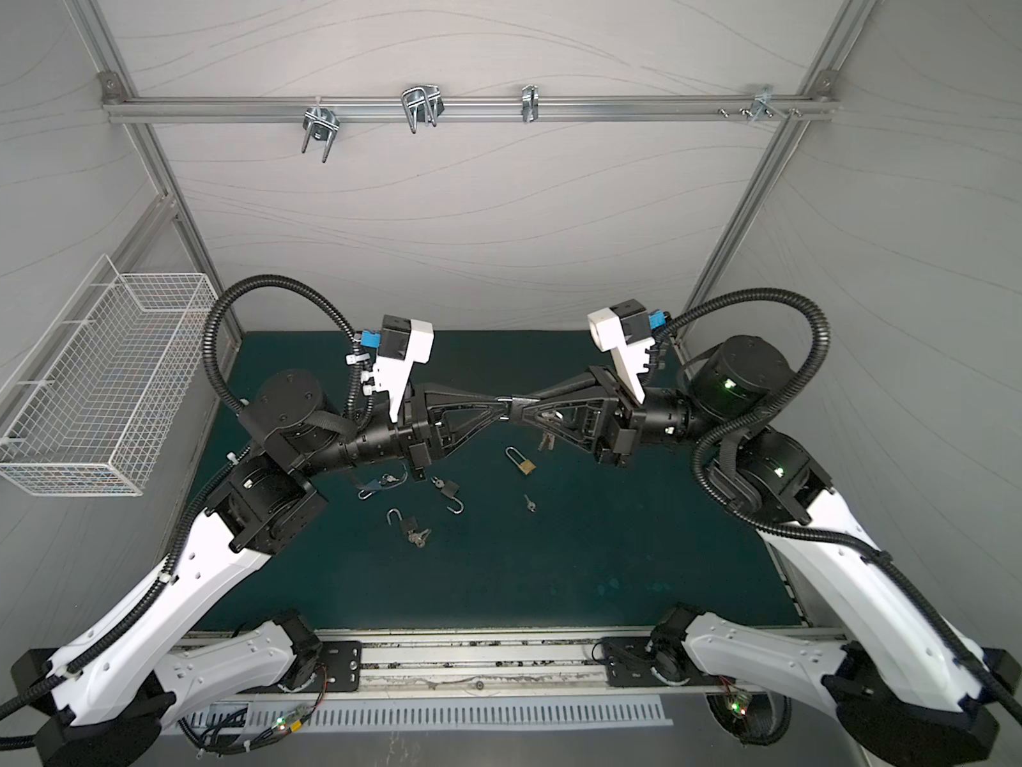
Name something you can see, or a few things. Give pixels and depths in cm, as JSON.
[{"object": "black padlock open shackle", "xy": [451, 488], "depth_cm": 95.0}, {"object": "brass padlock", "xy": [526, 466], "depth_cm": 98.0}, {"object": "black padlock with keys", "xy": [419, 536], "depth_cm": 88.5}]
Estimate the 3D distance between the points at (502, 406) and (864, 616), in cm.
35.5
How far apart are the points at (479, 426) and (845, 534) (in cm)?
33.1
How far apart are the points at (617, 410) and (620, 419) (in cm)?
1.0
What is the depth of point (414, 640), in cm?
78.0
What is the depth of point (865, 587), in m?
0.392
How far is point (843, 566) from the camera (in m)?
0.397
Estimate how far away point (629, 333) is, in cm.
41.7
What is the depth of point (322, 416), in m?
0.379
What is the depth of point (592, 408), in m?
0.442
